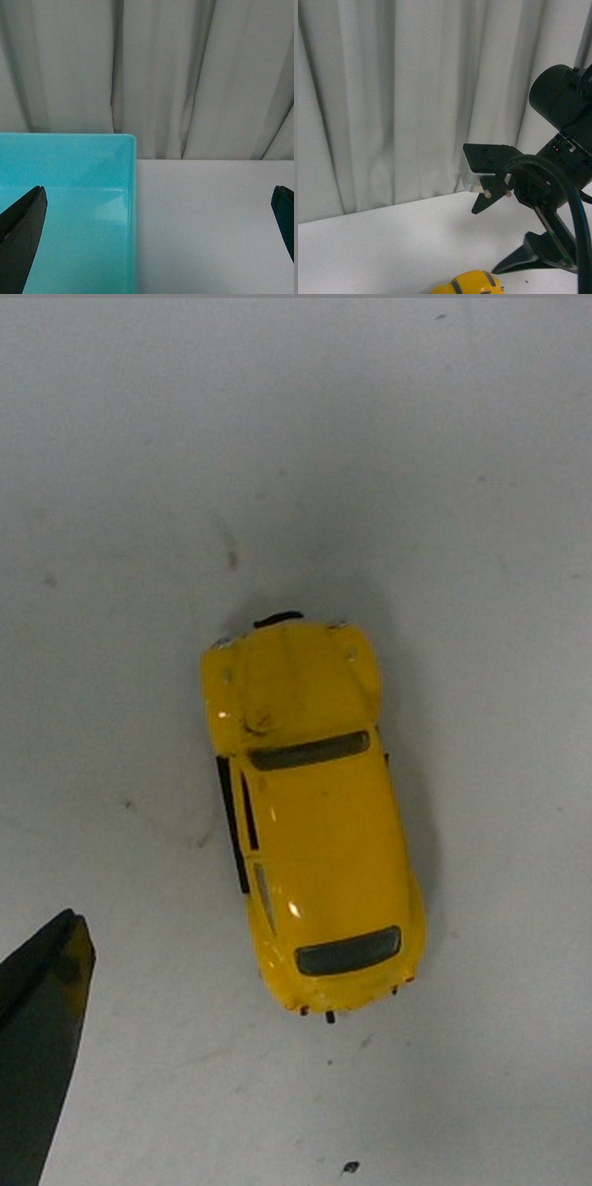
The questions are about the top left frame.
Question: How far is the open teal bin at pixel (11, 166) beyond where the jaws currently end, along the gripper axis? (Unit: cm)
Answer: 27 cm

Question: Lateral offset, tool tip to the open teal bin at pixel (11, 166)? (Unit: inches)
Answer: 8 in to the left

